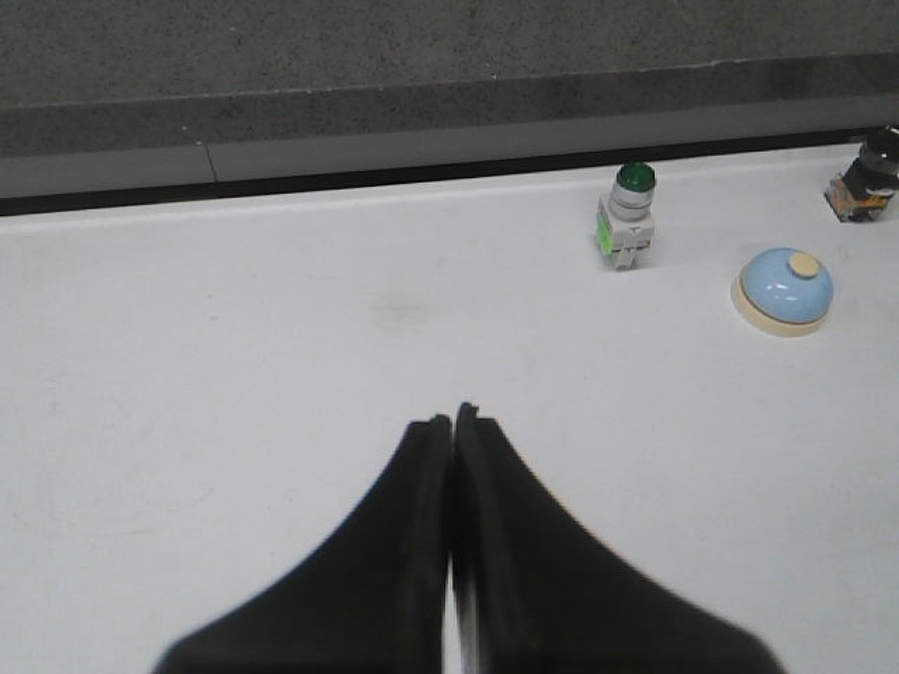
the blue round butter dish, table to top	43 millimetres.
